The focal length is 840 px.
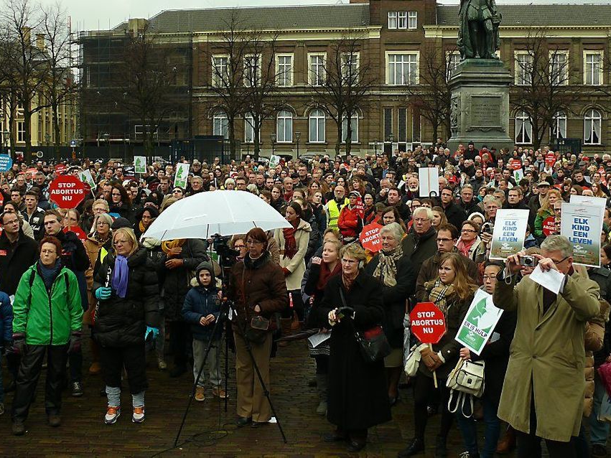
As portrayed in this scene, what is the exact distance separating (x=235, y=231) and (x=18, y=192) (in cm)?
732

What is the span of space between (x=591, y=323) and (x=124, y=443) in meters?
4.40

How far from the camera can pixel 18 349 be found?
8743 mm

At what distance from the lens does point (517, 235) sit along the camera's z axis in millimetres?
7467

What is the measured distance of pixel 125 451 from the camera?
780cm

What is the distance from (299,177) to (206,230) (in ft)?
41.1

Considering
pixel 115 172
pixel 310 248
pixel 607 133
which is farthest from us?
pixel 607 133

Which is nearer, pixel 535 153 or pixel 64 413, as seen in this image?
pixel 64 413

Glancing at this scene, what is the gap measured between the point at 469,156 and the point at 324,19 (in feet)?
173

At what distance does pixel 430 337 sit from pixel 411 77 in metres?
68.3

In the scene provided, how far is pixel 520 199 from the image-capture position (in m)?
13.2

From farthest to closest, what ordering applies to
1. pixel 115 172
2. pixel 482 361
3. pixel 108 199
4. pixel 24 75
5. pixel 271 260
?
pixel 24 75, pixel 115 172, pixel 108 199, pixel 271 260, pixel 482 361

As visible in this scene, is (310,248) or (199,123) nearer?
(310,248)

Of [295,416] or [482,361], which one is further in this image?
[295,416]

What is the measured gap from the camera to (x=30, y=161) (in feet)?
134

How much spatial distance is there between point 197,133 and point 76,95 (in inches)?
812

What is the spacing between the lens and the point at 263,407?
8.54 m

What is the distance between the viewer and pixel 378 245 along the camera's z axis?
32.3 feet

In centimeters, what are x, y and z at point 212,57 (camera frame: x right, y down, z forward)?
(-808, -1500, 7352)

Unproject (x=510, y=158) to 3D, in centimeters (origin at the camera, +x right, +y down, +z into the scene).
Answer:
(632, -218, 2615)

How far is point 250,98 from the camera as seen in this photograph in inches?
2470

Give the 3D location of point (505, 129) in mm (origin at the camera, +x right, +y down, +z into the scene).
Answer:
(6857, -3417, 29093)

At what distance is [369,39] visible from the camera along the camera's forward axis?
244 feet
